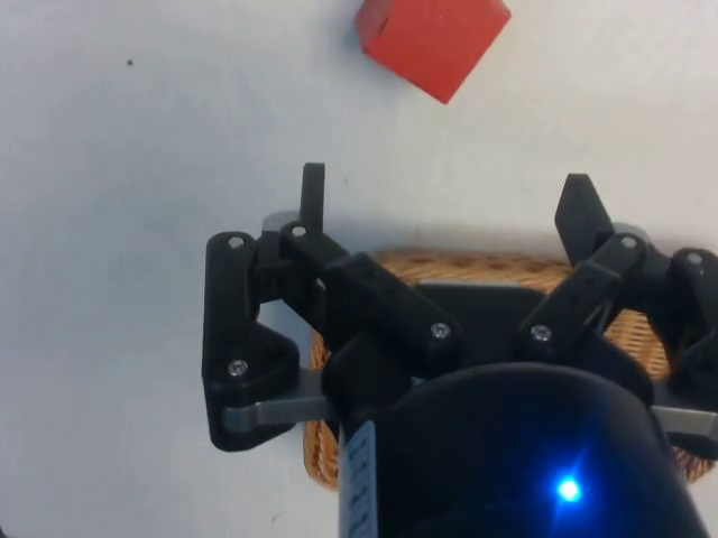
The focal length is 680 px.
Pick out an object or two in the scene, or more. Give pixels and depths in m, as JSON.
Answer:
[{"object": "cube", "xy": [433, 39], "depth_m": 0.299}]

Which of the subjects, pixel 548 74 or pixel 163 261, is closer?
pixel 548 74

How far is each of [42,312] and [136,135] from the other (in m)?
0.147

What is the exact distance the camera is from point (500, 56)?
35.7 centimetres

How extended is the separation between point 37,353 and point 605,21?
1.318ft

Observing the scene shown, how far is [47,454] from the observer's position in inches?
20.67

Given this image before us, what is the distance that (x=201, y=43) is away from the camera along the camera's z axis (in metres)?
0.342

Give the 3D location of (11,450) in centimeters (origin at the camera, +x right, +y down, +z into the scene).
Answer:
(-26.4, 12.8, 51.9)

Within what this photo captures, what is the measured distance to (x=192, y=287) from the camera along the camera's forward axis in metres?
0.437

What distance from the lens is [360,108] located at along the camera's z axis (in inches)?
14.54

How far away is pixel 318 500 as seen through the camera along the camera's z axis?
59.1 centimetres

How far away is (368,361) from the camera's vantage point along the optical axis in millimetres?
137

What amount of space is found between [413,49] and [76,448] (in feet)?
1.311

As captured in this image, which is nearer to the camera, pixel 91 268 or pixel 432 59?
pixel 432 59

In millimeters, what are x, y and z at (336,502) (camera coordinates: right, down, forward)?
(-22, 193, 595)

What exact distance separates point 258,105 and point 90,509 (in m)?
0.391

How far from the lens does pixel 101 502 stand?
0.568m

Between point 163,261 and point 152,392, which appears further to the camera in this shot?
point 152,392
